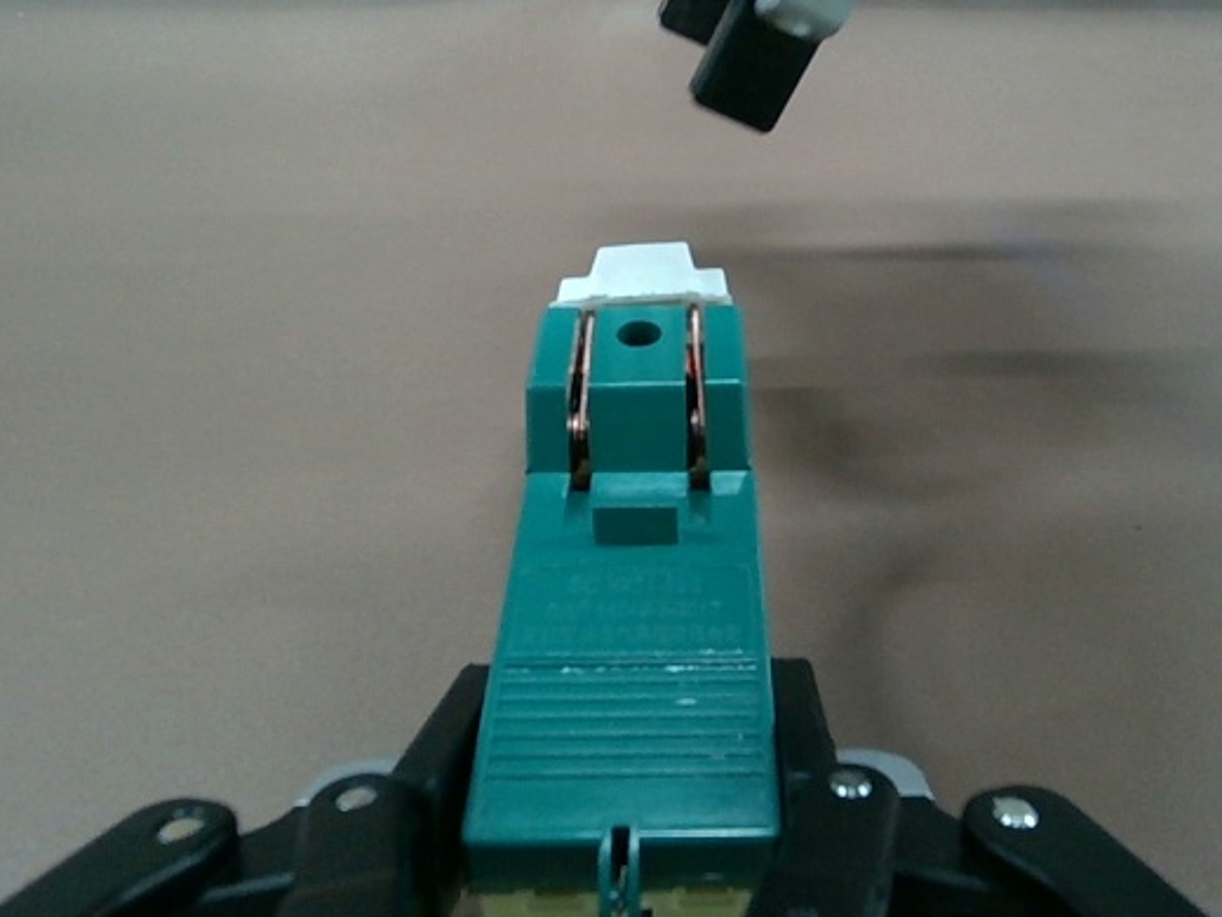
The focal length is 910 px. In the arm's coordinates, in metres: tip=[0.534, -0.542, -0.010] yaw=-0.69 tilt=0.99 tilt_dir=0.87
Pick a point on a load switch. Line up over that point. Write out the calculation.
Load switch: pixel (633, 570)
Going straight down, the gripper lands at: (636, 712)
Offset right in the image: about 0.001 m
Offset up in the image: about 0.005 m
Image right, in the arm's axes = (cos(yaw), sin(yaw)) = (cos(-0.69), sin(-0.69)) = (0.771, -0.637)
Image up, in the arm's axes = (-sin(yaw), cos(yaw)) = (0.637, 0.771)
Move = offset right * image right + offset up * image up = 0.001 * (0.771, -0.637) + 0.005 * (0.637, 0.771) = (0.004, 0.003) m
Goal = tip + move = (0.534, -0.542) + (0.004, 0.003) = (0.538, -0.539) m
Distance to move = sqrt(0.004^2 + 0.003^2) = 0.005 m
Lined up before moving (within 0.02 m)? 0.005 < 0.02, so yes
